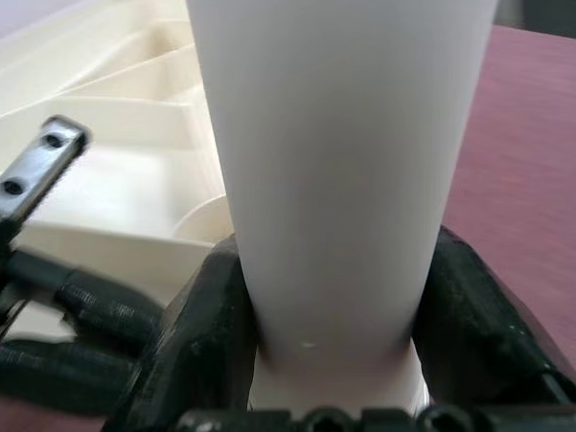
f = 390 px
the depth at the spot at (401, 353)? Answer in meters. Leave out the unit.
0.074
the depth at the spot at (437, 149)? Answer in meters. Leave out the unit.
0.052
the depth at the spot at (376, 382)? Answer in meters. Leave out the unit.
0.075
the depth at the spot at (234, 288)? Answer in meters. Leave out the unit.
0.067
